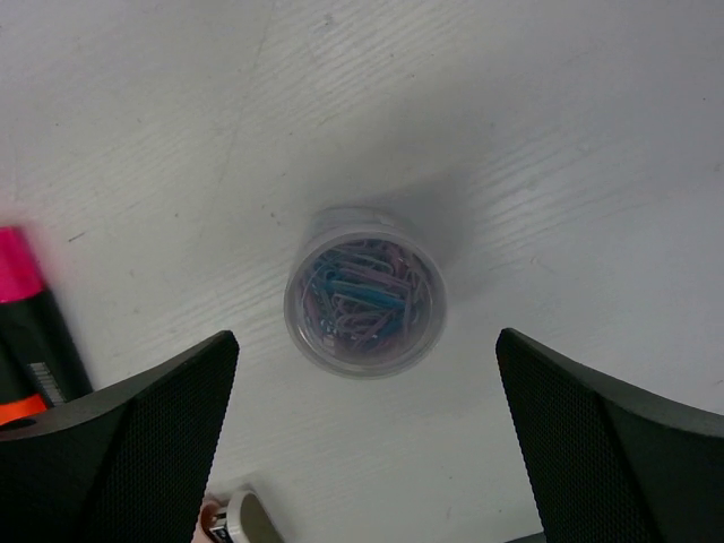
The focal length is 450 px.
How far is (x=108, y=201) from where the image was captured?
0.658ft

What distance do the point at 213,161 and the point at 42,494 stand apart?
0.509ft

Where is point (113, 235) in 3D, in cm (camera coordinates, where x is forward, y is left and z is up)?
(20.7, 12.1, 2.0)

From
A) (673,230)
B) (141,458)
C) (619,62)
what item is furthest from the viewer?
(673,230)

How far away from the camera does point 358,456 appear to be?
250mm

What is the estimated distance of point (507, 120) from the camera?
181 millimetres

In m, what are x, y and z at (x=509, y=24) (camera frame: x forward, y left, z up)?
(0.168, -0.053, 0.097)

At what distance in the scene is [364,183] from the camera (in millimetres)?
193

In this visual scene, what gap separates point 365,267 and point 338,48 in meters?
0.087

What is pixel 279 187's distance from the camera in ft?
0.639

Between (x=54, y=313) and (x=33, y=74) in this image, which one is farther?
(x=54, y=313)

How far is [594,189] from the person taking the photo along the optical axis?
190 mm

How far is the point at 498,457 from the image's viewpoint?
0.247 meters

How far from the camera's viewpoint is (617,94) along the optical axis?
0.175m

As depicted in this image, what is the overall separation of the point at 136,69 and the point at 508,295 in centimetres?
18.8

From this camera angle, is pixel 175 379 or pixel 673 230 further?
pixel 673 230

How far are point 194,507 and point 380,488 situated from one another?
168mm
